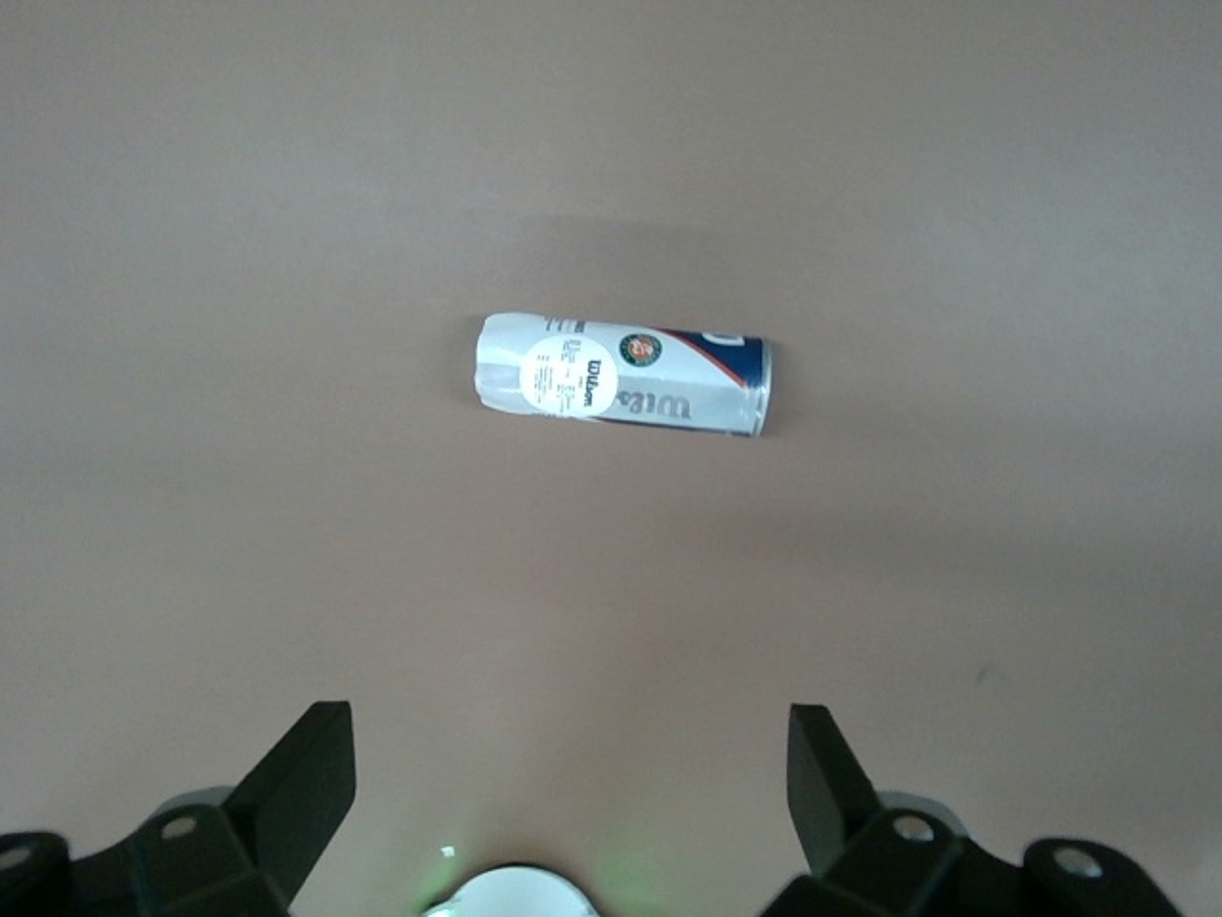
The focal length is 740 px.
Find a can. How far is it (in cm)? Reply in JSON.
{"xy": [541, 363], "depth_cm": 50.5}
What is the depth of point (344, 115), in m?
0.55
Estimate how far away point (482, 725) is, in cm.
66.4
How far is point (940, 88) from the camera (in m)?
0.54
